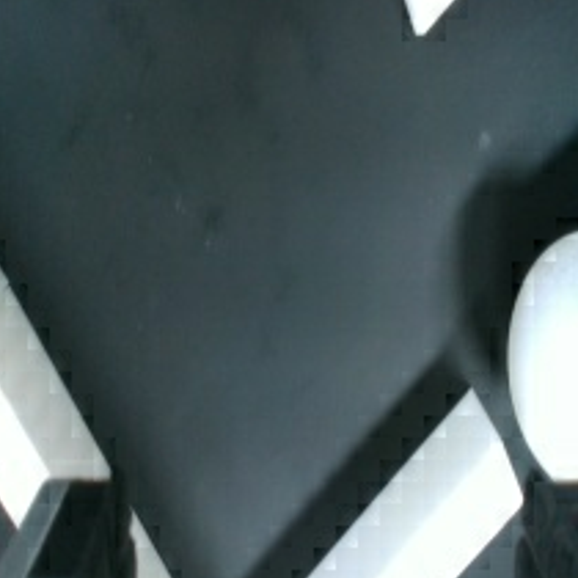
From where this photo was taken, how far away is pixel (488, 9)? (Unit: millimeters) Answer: 181 mm
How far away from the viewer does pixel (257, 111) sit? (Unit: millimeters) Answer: 185 mm
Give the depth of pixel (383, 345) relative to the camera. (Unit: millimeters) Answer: 205 mm
